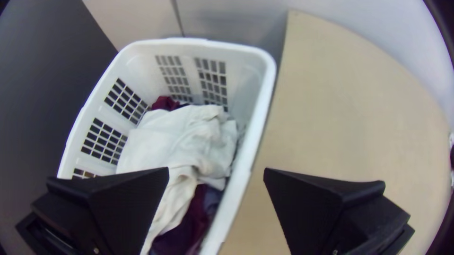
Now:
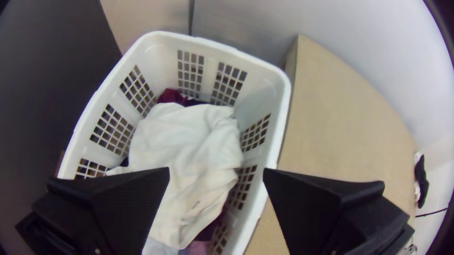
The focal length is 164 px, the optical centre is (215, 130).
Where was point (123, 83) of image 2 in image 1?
[107, 97]
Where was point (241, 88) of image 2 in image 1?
[226, 82]
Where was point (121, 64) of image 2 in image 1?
[102, 80]
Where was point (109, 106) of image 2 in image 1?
[96, 119]
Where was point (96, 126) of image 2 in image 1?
[86, 139]
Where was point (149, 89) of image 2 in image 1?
[140, 99]
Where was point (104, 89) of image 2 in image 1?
[88, 105]
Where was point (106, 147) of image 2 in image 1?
[100, 158]
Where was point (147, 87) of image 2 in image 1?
[138, 98]
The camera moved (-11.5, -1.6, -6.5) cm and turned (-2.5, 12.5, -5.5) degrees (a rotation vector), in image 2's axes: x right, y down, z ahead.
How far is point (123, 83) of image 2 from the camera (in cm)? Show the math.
Match in image 1: (107, 97)
Lens distortion: too large to triangulate
Depth ≈ 35.5 cm
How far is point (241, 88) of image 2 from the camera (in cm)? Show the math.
Match in image 1: (226, 82)
Lens distortion: small
With the camera's turn undone = (226, 82) rotated by (2.5, -12.5, 5.5) degrees = (195, 73)
Disparity in x = 195 - 241 = -46 px
Pixels from centre = 195 - 215 = -20 px
Depth = (focal length * move right - pixels from centre * move ahead) / disparity = (164 * (-11.5) - (-20) * (-6.5)) / (-46) = (-1886 - 130) / (-46) = -2016 / (-46) = 43.8 cm
